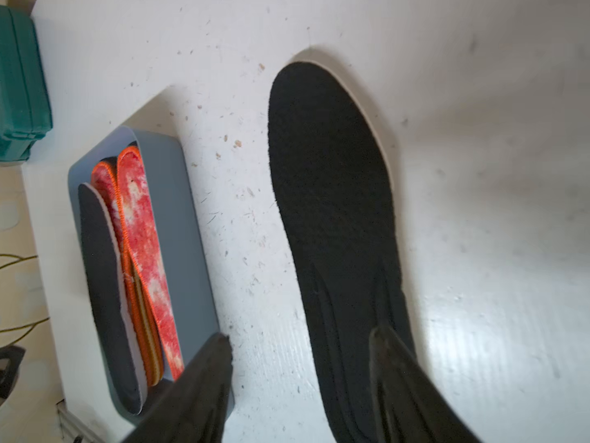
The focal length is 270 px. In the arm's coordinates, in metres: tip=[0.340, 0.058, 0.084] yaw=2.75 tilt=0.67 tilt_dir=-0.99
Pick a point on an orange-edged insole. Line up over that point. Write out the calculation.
Orange-edged insole: pixel (138, 225)
Going straight down, the gripper lands at: (369, 274)
Offset right in the image ≈ -0.203 m
Offset up in the image ≈ 0.005 m
Image right, in the arm's axes = (cos(yaw), sin(yaw)) = (cos(2.75), sin(2.75)) = (-0.924, 0.382)
Image up, in the arm's axes = (-sin(yaw), cos(yaw)) = (-0.382, -0.924)
Move = offset right · image right + offset up · image up = -0.203 · (-0.924, 0.382) + 0.005 · (-0.382, -0.924) = (0.186, -0.082) m
Target = tip + move = (0.340, 0.058) + (0.186, -0.082) = (0.526, -0.024) m
Length of the move = √(0.186² + (-0.082)²) = 0.203 m
Lined up before the move (within 0.02 m)? 0.203 ≥ 0.02, so no
